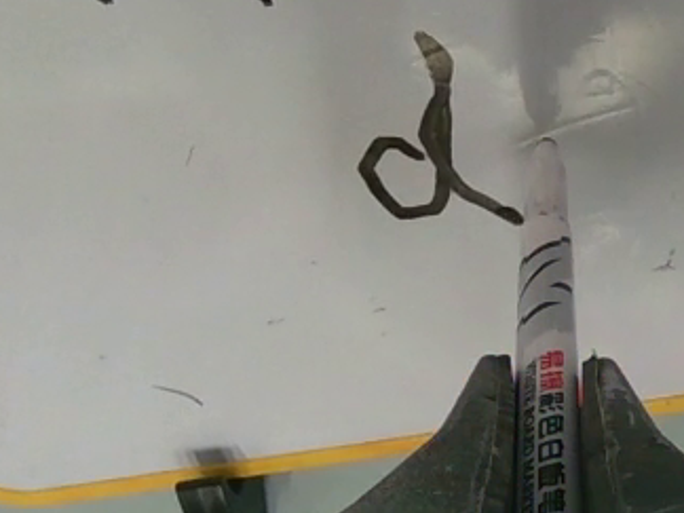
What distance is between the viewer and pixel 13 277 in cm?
24.5

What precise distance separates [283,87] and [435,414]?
0.326ft

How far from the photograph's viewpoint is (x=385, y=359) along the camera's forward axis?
0.798 feet

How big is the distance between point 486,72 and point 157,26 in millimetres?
68

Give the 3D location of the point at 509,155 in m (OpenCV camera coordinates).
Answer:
(0.038, -0.023, 0.204)

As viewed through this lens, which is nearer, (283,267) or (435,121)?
(435,121)

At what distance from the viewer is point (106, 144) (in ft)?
0.720

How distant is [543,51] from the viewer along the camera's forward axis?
7.46 inches

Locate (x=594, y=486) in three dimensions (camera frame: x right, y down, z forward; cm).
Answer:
(2.8, 2.5, 9.6)

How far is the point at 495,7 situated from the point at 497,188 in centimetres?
4.3

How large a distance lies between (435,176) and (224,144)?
47 millimetres

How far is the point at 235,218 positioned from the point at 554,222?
9.1 cm

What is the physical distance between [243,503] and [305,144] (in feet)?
0.383

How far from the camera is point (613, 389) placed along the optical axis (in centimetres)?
11.8

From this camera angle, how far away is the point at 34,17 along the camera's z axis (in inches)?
8.06

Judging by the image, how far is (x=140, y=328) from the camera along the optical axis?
0.816 ft

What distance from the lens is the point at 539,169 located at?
0.184m

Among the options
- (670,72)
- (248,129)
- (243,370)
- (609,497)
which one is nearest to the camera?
(609,497)

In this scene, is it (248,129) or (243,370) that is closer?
(248,129)

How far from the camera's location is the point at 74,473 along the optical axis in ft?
0.930

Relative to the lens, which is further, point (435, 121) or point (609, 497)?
point (435, 121)

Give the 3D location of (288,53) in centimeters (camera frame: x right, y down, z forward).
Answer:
(-1.0, -4.3, 20.0)

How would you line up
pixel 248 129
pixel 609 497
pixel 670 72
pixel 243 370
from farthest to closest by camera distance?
pixel 243 370 > pixel 248 129 > pixel 670 72 > pixel 609 497
